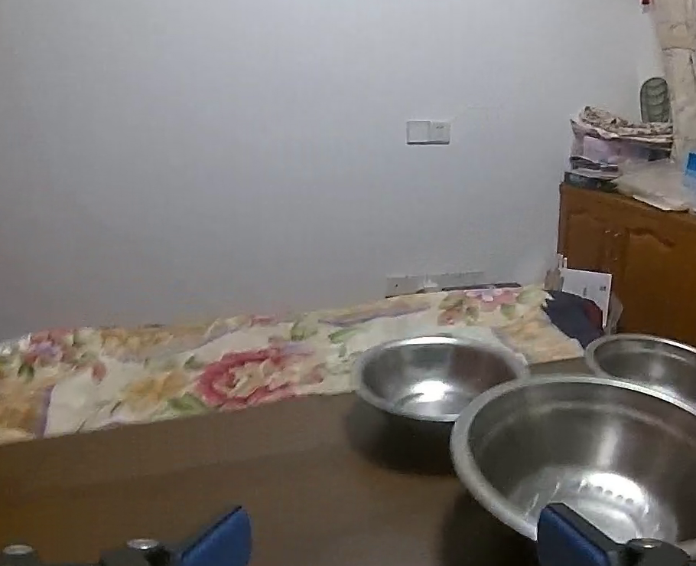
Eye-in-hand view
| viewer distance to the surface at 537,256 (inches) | 92 |
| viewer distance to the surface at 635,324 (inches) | 72 |
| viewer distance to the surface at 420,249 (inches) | 88 |
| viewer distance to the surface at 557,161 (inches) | 88 |
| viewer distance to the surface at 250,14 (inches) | 74 |
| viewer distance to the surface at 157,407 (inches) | 39 |
